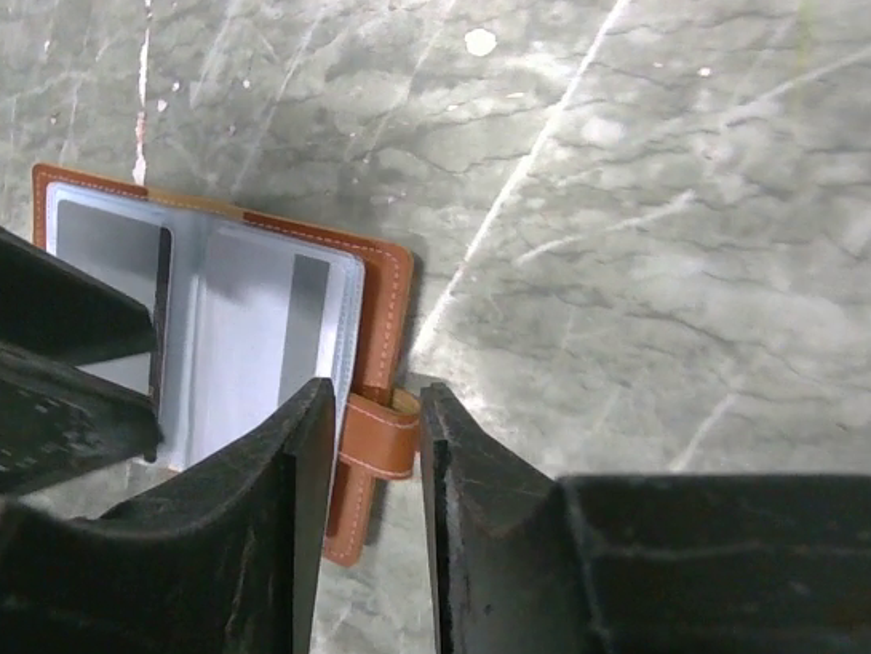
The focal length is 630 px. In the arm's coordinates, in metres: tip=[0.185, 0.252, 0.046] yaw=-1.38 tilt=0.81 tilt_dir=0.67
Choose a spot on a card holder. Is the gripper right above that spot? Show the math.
Card holder: pixel (379, 418)
Going straight down, the gripper lands at: (447, 355)
Offset right in the picture ≈ -0.015 m
Offset up in the picture ≈ -0.016 m
Picture right, in the arm's axes = (cos(yaw), sin(yaw)) = (cos(-1.38), sin(-1.38)) = (0.190, -0.982)
Picture up, in the arm's axes = (-sin(yaw), cos(yaw)) = (0.982, 0.190)
Move = offset right × picture right + offset up × picture up = -0.015 × (0.190, -0.982) + (-0.016) × (0.982, 0.190) = (-0.019, 0.012) m
Target = tip + move = (0.185, 0.252) + (-0.019, 0.012) = (0.166, 0.264) m
Distance to move = √((-0.019)² + 0.012²) = 0.022 m
Lined up (within 0.02 m)? 0.022 ≥ 0.02, so no
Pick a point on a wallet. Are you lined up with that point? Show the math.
Wallet: pixel (230, 339)
Going straight down, the gripper lands at: (447, 355)
Offset right in the picture ≈ -0.068 m
Offset up in the picture ≈ 0.001 m
Picture right, in the arm's axes = (cos(yaw), sin(yaw)) = (cos(-1.38), sin(-1.38)) = (0.190, -0.982)
Picture up, in the arm's axes = (-sin(yaw), cos(yaw)) = (0.982, 0.190)
Move = offset right × picture right + offset up × picture up = -0.068 × (0.190, -0.982) + 0.001 × (0.982, 0.190) = (-0.012, 0.067) m
Target = tip + move = (0.185, 0.252) + (-0.012, 0.067) = (0.173, 0.319) m
Distance to move = √((-0.012)² + 0.067²) = 0.068 m
Lined up (within 0.02 m)? 0.068 ≥ 0.02, so no
